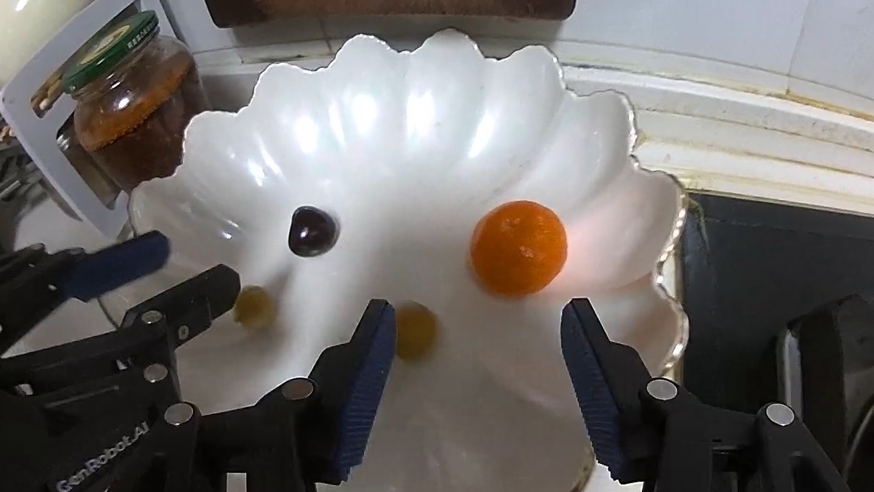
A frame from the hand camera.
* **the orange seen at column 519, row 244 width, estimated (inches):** 1.8
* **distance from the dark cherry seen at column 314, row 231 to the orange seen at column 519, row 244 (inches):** 4.4
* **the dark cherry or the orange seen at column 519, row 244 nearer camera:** orange
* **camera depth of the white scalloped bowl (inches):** 10.8
